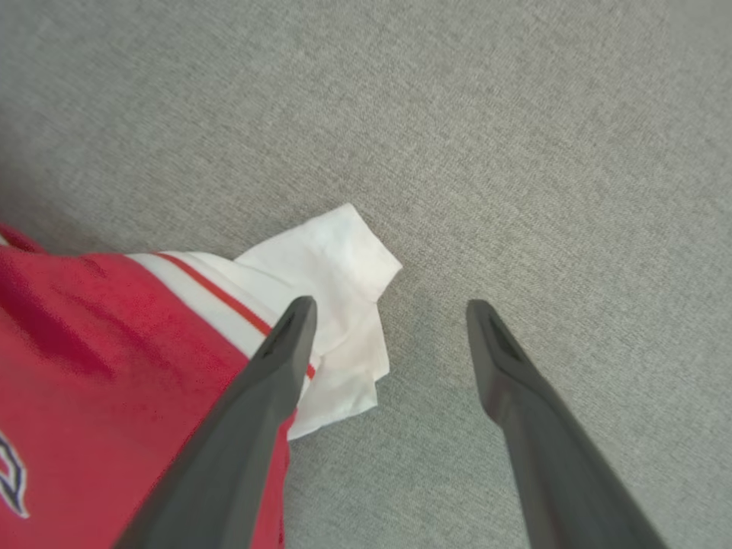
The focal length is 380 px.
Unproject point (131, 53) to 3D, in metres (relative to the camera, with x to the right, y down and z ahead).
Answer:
(-0.087, -0.082, 0.137)

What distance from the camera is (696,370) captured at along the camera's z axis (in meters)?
0.164

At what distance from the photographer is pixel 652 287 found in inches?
6.31

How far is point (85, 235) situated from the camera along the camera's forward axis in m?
0.140

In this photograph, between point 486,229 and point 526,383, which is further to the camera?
point 486,229

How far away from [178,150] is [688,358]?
0.236 metres

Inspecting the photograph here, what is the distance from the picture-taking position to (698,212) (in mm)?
162

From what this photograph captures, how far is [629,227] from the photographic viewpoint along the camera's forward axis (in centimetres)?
15.8

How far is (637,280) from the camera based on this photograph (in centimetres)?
15.9

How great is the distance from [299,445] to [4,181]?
15.1 cm

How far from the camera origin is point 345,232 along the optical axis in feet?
0.435

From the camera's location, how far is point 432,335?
151mm

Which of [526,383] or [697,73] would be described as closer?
[526,383]

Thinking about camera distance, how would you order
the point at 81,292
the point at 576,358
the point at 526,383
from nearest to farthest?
the point at 526,383, the point at 81,292, the point at 576,358

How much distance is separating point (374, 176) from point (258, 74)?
0.058m

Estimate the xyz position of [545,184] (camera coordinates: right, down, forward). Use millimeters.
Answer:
(75, -38, 154)

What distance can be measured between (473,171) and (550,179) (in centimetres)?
3.4

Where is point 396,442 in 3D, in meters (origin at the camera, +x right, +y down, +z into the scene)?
(0.012, 0.069, 0.153)

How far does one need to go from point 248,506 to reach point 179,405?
69 millimetres

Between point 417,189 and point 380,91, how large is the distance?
4.1 cm

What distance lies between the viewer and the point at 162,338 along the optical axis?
11.8 centimetres

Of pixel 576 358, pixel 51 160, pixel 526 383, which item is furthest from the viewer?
pixel 576 358

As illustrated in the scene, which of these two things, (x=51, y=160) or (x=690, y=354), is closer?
(x=51, y=160)
